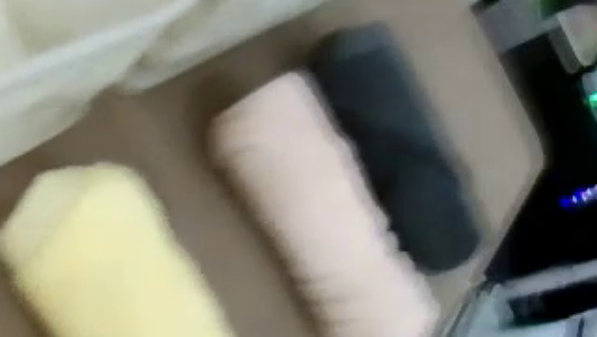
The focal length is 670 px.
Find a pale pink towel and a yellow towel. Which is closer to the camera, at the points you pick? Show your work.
Pale pink towel: pixel (279, 146), depth ≈ 42.9 cm
Yellow towel: pixel (88, 248), depth ≈ 31.1 cm
Compare the depths: 31.1 < 42.9
Closer: yellow towel
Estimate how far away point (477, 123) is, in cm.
76.5
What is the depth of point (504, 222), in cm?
75.6
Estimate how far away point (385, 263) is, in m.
0.46
